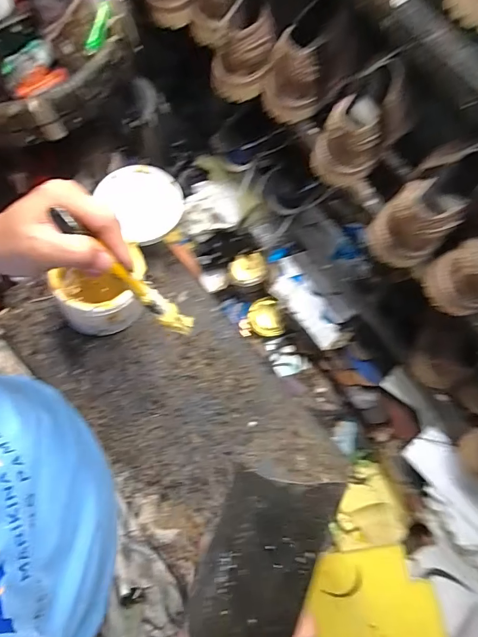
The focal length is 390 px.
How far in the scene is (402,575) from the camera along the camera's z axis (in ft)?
2.39

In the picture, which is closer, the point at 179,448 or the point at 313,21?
the point at 179,448

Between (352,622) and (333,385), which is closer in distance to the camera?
(352,622)

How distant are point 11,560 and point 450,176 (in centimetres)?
66.2

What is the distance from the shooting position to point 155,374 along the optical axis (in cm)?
50.1

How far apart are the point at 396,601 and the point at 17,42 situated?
1111 millimetres

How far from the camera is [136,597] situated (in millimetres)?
400

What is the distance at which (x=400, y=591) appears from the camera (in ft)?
2.36

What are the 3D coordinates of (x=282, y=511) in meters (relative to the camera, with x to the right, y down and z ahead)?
(0.029, 0.131, 0.267)

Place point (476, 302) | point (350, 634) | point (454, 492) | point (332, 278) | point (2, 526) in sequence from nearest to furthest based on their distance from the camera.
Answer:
point (2, 526) → point (476, 302) → point (350, 634) → point (454, 492) → point (332, 278)

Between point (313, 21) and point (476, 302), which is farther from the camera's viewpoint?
point (313, 21)

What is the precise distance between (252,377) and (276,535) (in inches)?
10.83

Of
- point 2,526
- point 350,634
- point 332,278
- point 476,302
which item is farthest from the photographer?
point 332,278

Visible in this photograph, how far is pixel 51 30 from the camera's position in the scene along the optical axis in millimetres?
570

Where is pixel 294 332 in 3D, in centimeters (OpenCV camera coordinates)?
(14.4, 3.8, 104.2)

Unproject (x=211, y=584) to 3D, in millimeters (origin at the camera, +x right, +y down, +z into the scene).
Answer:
(-17, 168, 244)

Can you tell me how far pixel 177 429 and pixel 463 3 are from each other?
52.8cm

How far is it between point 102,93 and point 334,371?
738 millimetres

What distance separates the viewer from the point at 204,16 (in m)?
0.65

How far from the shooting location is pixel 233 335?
0.56 metres

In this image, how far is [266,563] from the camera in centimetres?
25.5

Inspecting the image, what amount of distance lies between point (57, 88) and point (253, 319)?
649 millimetres

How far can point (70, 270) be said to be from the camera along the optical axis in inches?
19.35
